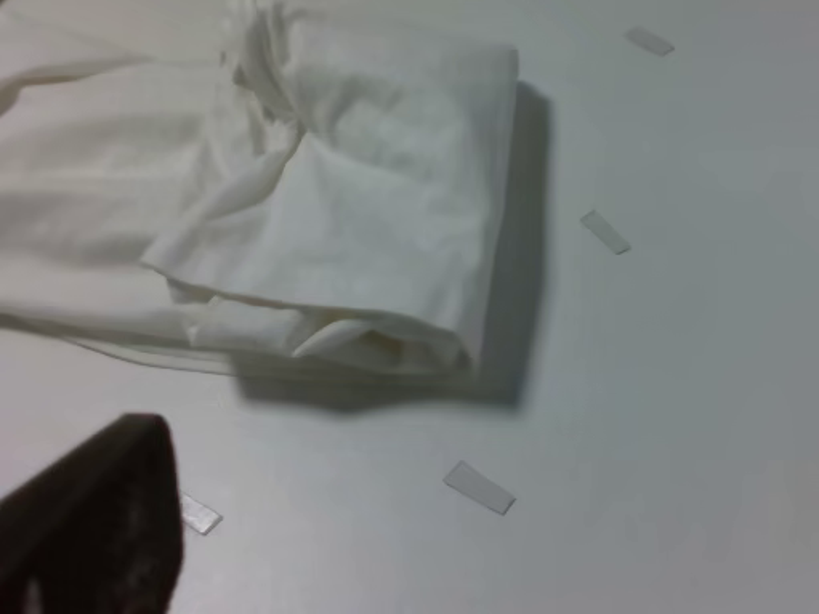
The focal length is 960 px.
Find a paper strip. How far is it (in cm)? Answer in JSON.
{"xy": [465, 478], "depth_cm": 39.3}
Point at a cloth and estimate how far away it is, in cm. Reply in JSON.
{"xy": [279, 212], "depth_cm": 44.7}
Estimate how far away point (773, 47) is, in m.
0.551
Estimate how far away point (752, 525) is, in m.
0.368
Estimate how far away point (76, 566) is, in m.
0.095
